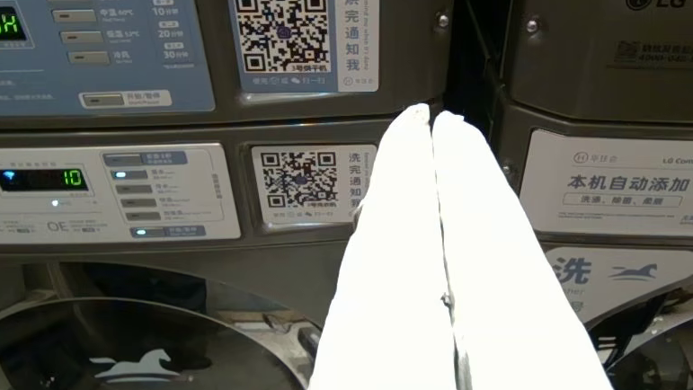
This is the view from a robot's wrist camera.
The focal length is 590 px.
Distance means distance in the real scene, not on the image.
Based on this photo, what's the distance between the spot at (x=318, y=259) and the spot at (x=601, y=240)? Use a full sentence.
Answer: The segment joining the spot at (x=318, y=259) and the spot at (x=601, y=240) has a length of 260mm.
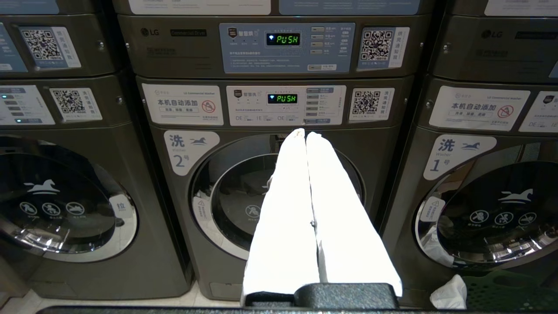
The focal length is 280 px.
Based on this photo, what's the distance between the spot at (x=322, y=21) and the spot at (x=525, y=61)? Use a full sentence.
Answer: The segment joining the spot at (x=322, y=21) and the spot at (x=525, y=61) has a length of 447mm.
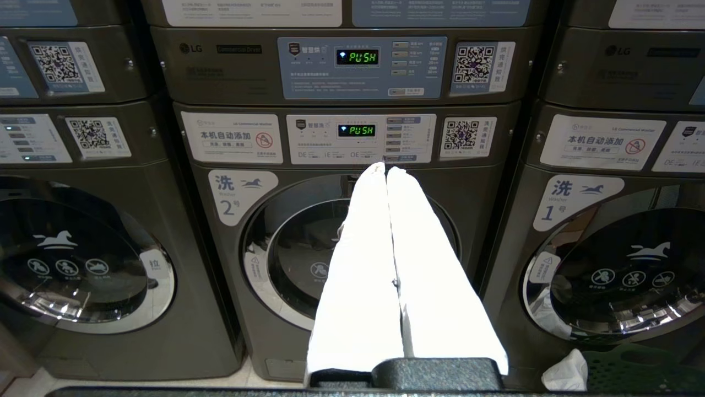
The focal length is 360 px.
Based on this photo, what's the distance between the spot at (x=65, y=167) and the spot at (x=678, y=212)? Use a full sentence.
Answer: The segment joining the spot at (x=65, y=167) and the spot at (x=678, y=212) has a length of 1320mm.
